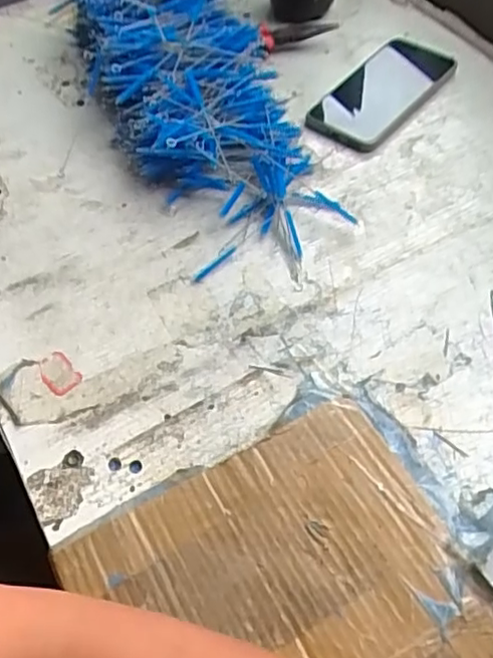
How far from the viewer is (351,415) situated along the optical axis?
42.7cm

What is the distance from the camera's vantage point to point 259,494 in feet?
1.307

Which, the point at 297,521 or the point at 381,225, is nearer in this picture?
the point at 297,521

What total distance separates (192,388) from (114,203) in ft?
0.675

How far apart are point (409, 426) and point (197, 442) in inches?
5.69

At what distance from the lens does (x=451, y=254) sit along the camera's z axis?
20.27 inches

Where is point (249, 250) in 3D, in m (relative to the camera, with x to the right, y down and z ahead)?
(0.002, -0.065, 0.522)

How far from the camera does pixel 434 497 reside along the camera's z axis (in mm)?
395

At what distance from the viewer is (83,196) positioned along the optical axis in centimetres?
56.9

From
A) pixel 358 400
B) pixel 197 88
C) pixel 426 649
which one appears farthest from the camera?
pixel 197 88

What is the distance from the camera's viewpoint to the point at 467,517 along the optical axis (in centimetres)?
38.9

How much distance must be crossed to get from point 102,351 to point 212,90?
10.03 inches

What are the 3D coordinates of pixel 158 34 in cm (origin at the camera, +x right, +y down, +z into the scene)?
(-8.2, -27.1, 58.2)

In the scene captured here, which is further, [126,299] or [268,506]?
[126,299]

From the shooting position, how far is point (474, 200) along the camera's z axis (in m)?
0.552

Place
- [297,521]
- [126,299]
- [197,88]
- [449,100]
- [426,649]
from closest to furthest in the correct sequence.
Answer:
[426,649] < [297,521] < [126,299] < [197,88] < [449,100]

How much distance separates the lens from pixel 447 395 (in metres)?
0.442

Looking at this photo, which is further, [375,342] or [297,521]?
[375,342]

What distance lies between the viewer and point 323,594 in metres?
0.365

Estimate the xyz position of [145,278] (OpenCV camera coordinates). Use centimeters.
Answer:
(-8.3, -4.1, 50.8)

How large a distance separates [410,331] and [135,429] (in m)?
0.216

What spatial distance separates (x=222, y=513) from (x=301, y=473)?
0.057 m

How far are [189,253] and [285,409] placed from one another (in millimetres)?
164
